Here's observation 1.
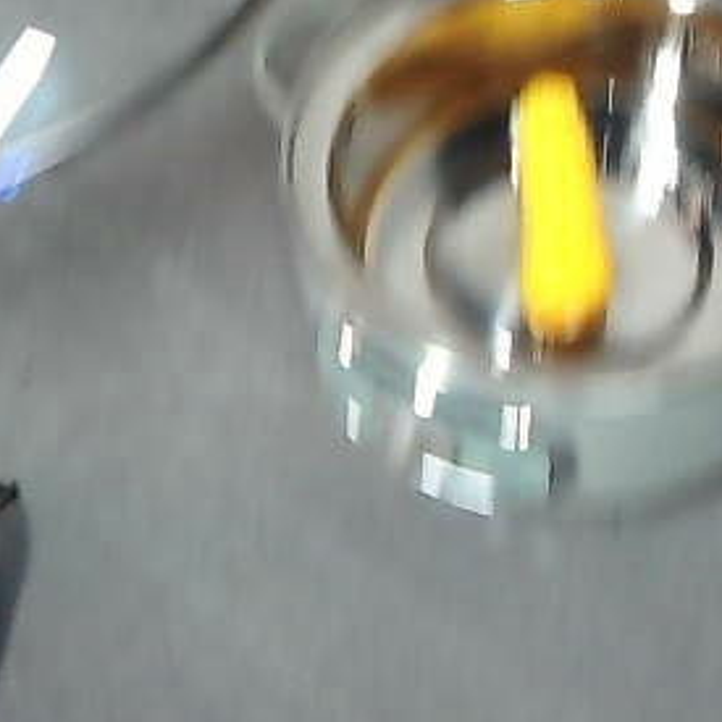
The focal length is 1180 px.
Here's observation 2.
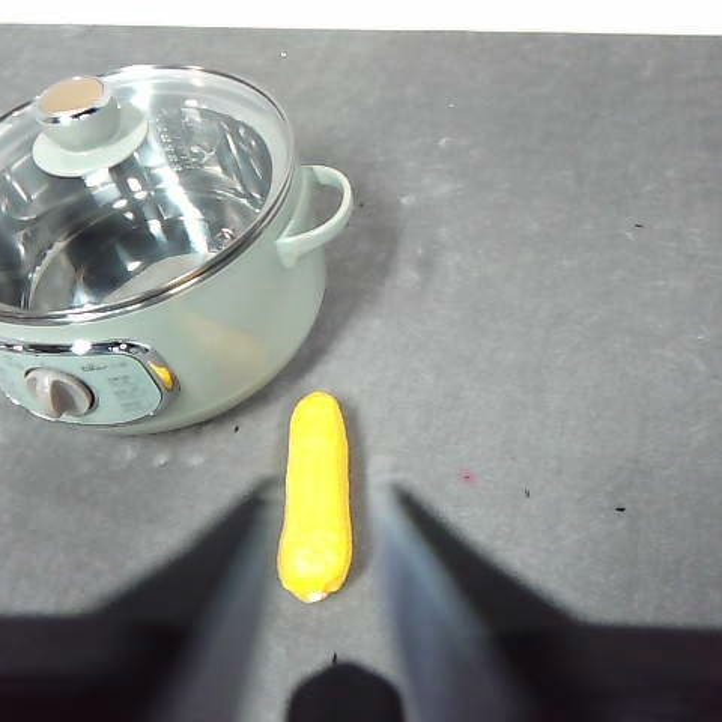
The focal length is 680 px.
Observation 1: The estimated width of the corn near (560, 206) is 1.5 inches.
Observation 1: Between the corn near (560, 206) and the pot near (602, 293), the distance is 1.8 inches.
